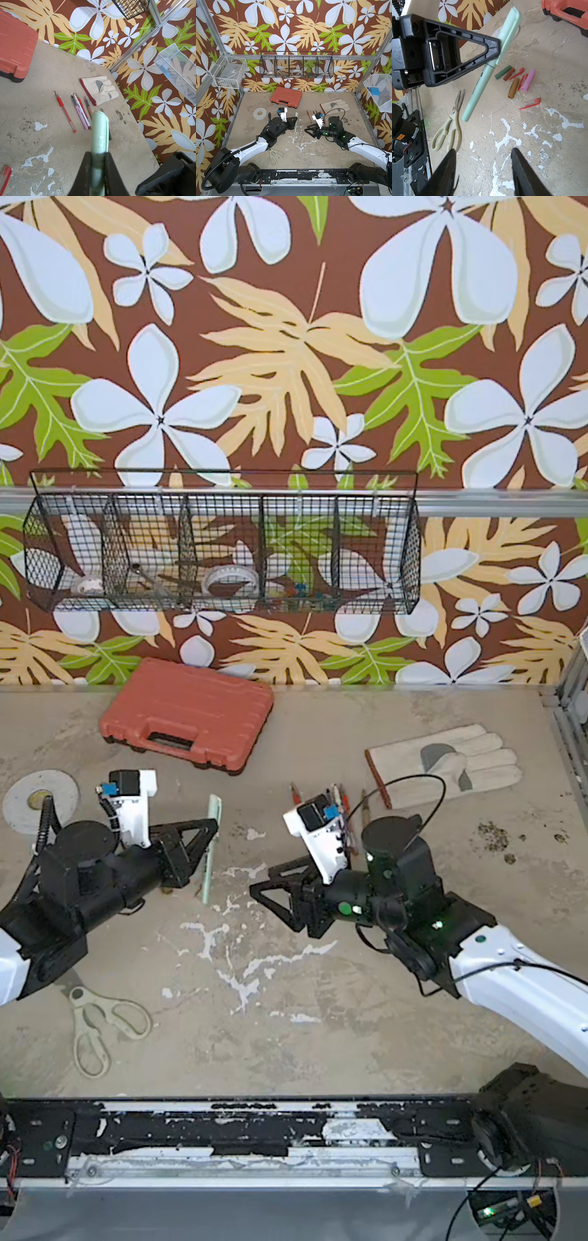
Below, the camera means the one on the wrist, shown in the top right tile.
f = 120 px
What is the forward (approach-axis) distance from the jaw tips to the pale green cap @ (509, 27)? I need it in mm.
Around 70 millimeters to go.
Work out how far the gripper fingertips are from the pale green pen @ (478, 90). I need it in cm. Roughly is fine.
approx 7 centimeters
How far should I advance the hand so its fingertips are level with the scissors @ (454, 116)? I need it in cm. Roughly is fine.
About 24 centimeters, forward only.
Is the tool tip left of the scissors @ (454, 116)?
Nope.
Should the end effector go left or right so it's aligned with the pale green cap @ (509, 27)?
Going by the photo, right.
